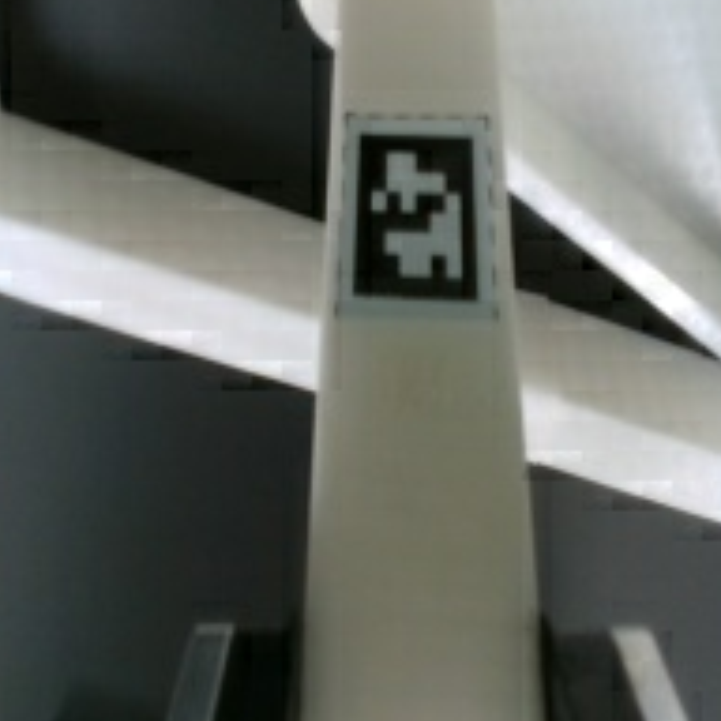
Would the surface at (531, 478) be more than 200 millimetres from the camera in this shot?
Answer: yes
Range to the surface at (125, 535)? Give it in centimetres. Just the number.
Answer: 31.1
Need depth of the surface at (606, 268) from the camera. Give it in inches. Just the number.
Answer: 8.7
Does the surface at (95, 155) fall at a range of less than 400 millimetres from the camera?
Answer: yes
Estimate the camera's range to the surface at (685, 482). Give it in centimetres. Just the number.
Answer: 22.0
